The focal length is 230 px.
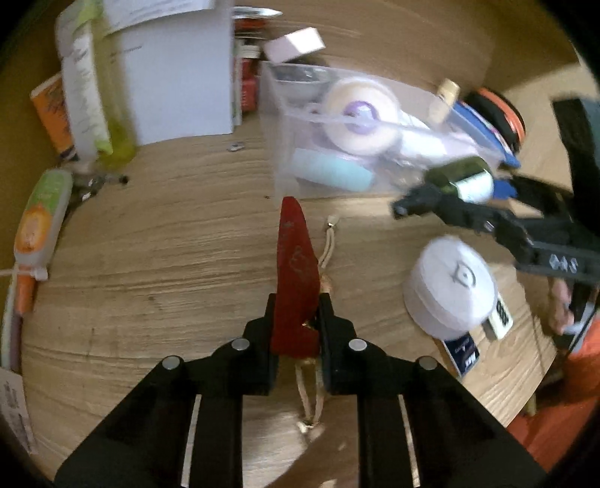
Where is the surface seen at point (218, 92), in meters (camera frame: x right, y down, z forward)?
(-0.083, -0.155, 0.189)

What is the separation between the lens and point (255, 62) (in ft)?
0.659

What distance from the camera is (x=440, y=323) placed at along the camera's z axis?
0.111 metres

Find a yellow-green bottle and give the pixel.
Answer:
(113, 94)

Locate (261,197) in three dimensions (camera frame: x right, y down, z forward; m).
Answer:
(-0.030, -0.037, 0.179)

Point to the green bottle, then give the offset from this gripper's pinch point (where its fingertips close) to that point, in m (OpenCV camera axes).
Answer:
[463,178], offset (0.119, -0.082, 0.002)

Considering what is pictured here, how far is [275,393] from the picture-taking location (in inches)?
4.03

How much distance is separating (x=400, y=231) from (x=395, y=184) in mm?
43

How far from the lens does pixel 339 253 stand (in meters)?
0.159

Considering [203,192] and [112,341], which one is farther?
[203,192]

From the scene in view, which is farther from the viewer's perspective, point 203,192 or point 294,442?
point 203,192

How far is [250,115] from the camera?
0.855 feet

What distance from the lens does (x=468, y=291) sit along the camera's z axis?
11.0 centimetres

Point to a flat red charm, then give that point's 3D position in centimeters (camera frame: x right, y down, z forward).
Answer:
(294,263), at (-0.2, 0.8, 9.7)

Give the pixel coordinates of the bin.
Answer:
(285,150)

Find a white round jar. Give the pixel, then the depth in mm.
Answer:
(450, 285), 113 mm

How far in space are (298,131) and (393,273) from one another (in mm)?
114

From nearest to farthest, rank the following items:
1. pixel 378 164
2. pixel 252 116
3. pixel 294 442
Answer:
pixel 294 442 → pixel 378 164 → pixel 252 116

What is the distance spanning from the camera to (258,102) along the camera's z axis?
234mm

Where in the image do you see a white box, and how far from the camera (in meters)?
[180,75], 0.161 meters

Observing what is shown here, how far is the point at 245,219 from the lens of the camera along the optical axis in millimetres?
164

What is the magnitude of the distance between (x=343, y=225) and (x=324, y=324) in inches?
3.83

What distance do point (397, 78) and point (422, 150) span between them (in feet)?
0.989
